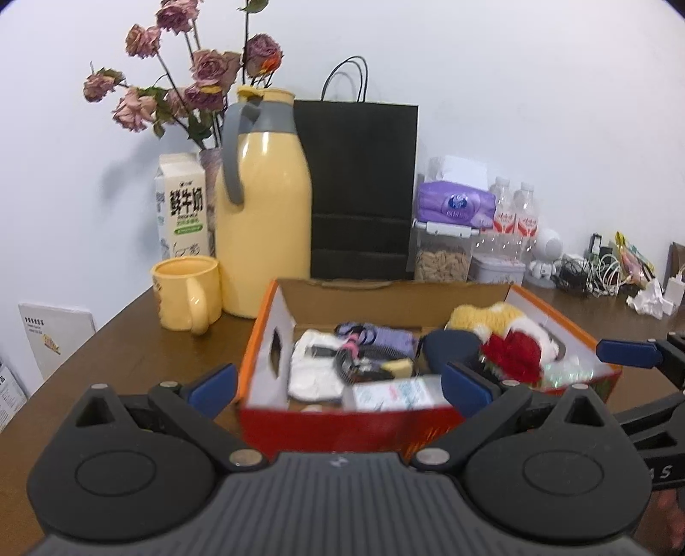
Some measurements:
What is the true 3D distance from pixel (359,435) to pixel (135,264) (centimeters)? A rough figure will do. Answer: They're about 72 centimeters apart.
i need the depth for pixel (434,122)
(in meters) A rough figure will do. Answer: It's about 0.57 meters away.
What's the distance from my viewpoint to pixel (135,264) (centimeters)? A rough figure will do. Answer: Looks like 66 centimeters.
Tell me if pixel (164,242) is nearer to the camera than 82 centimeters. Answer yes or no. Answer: yes
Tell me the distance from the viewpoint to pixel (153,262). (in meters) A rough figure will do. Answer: It's 0.66 meters away.
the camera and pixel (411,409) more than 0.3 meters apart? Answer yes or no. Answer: no
